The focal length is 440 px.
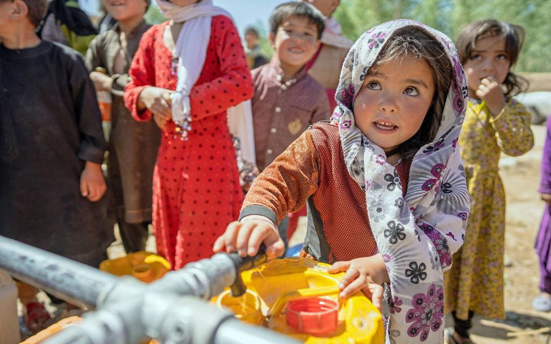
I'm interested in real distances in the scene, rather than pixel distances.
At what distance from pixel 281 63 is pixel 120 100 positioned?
1114 millimetres

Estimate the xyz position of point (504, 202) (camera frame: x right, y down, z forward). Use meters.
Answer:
(1.52, 0.20, 2.94)

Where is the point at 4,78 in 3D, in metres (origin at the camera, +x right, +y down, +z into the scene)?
(-1.48, -0.51, 2.42)

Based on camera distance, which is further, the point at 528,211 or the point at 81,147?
the point at 528,211

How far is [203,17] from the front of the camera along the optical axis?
2.47 metres

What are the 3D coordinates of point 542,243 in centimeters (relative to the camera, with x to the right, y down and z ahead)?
(205, 55, 339)

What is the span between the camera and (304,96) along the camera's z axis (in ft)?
9.73

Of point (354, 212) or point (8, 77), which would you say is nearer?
point (354, 212)

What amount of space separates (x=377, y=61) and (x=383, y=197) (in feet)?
1.55

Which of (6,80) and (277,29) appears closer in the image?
(6,80)

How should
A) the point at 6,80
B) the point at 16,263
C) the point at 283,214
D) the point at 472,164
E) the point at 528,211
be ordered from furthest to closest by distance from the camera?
the point at 528,211 > the point at 472,164 > the point at 6,80 > the point at 283,214 > the point at 16,263

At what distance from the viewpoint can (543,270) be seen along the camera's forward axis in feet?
11.1

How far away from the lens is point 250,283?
1.04m

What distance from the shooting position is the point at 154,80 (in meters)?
2.67

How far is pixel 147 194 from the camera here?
2996 millimetres

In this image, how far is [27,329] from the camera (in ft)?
9.29

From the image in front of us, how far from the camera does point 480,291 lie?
2.99 meters

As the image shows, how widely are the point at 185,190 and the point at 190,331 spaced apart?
2.02m

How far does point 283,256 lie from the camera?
261 centimetres

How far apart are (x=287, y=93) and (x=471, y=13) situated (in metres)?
31.2

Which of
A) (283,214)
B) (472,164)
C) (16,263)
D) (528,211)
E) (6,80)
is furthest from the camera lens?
(528,211)

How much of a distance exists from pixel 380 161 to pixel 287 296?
23.5 inches

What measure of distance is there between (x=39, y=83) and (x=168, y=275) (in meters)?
2.30
